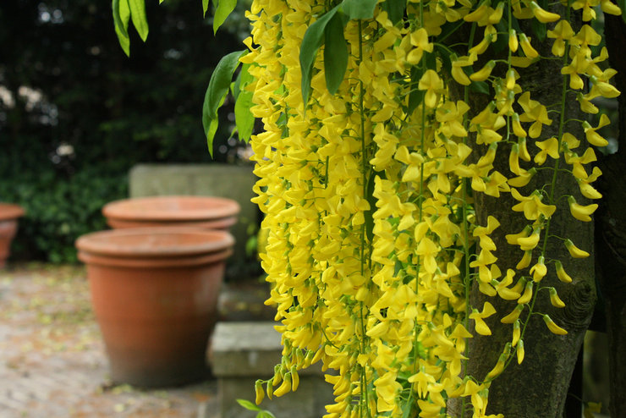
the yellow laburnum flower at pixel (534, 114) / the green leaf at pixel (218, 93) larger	The green leaf
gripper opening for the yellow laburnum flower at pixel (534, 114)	2cm
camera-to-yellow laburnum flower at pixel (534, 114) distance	65cm
